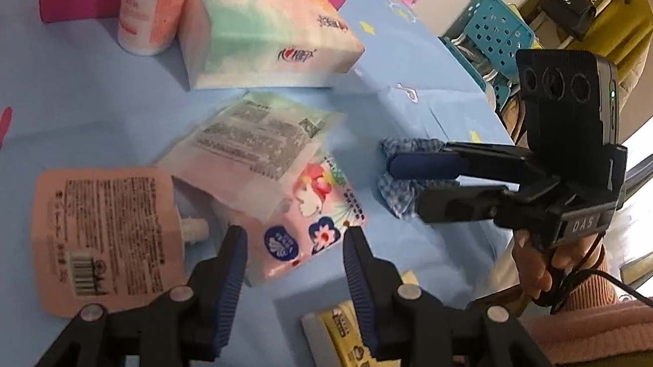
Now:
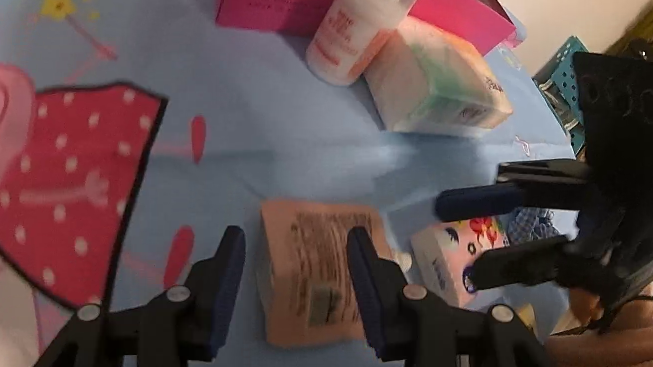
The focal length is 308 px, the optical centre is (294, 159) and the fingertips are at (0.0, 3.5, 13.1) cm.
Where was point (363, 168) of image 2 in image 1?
[156, 131]
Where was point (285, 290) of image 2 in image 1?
[44, 257]
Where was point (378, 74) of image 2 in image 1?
[184, 34]
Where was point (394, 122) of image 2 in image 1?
[195, 79]
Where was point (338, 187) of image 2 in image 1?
[125, 154]
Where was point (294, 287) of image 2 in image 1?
[51, 253]
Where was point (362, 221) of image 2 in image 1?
[142, 184]
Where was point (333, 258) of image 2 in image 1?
[93, 223]
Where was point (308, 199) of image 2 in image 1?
[90, 167]
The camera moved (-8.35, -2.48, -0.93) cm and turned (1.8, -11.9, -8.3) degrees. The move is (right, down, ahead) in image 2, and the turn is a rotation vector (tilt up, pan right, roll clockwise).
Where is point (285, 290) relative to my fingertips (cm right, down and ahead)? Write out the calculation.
Same point in image 1: (44, 257)
Lens distortion: too large to triangulate
Depth by eye: about 11.8 cm
Right of the camera: about -0.4 cm
Down from the camera: about 5.4 cm
Offset = (right, down, depth) - fingertips = (-0.4, 5.4, 11.8) - (0.0, 3.5, 13.1) = (-0.4, 1.9, -1.3) cm
Between the fingers? maybe
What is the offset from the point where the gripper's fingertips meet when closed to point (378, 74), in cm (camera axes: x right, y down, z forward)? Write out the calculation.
Same point in image 1: (184, 34)
Lens distortion: too large to triangulate
Depth by eye: about 21.3 cm
Right of the camera: about 6.1 cm
Down from the camera: about -6.2 cm
Offset = (right, down, depth) - fingertips = (6.1, -6.2, 21.3) - (0.0, 3.5, 13.1) = (6.1, -9.7, 8.2) cm
Between the fingers? no
